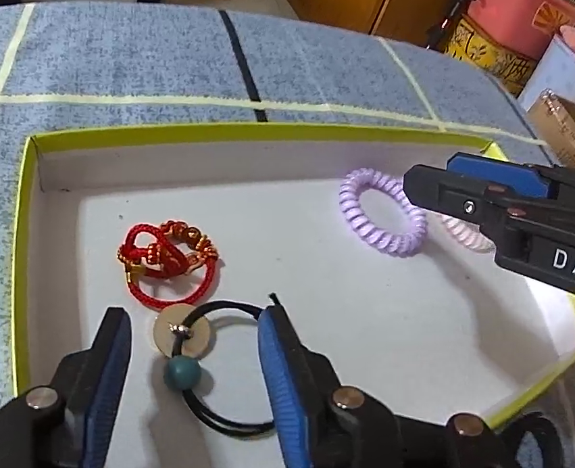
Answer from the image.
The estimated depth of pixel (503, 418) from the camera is 138 mm.
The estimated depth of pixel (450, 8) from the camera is 964 mm.
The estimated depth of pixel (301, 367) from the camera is 94 mm.
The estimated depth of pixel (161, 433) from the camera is 124 mm.
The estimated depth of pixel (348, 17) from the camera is 1110 mm.
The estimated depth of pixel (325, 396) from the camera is 85 mm.
